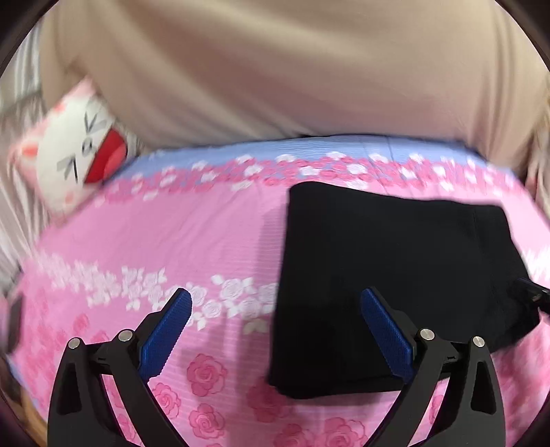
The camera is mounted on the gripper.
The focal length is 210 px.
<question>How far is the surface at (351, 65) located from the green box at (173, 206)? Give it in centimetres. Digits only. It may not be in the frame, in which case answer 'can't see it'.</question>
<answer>can't see it</answer>
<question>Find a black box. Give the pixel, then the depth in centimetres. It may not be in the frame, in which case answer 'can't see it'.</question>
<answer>can't see it</answer>
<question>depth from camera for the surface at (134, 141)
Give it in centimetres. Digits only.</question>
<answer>48.1</answer>
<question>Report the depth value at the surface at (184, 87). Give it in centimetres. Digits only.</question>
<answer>34.7</answer>
